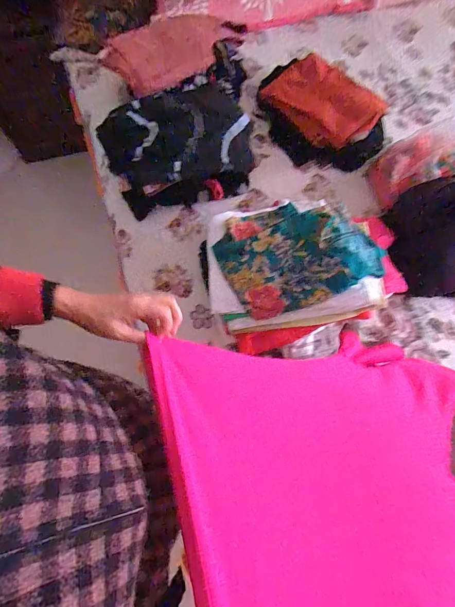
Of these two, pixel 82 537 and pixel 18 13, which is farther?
pixel 18 13

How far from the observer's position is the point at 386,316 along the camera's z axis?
76.0 centimetres

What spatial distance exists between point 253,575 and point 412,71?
1.350 m

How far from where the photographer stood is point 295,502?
487mm

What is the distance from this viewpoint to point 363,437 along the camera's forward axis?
536 mm

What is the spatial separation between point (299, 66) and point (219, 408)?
0.966 meters

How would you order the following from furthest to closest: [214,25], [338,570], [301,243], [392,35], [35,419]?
[392,35], [214,25], [301,243], [338,570], [35,419]

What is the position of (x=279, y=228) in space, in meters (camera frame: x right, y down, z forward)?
(0.111, -0.162, 0.717)

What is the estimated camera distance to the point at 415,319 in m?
0.763

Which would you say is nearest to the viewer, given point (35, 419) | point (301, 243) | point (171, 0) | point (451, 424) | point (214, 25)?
point (35, 419)

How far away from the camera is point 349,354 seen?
1.971 feet

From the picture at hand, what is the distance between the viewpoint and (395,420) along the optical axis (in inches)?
21.50

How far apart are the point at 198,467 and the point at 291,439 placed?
151 mm

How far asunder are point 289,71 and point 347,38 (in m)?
0.360

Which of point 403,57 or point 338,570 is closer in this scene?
point 338,570

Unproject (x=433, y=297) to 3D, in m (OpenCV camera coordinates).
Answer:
(0.481, -0.015, 0.779)

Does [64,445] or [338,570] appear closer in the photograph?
[64,445]

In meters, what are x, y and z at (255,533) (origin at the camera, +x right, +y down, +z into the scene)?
(0.038, 0.321, 0.465)

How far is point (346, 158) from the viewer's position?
35.39 inches

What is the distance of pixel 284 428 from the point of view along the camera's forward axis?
0.525 m

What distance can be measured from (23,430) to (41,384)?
0.034 meters

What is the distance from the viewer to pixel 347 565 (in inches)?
17.69

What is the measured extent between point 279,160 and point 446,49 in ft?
2.286
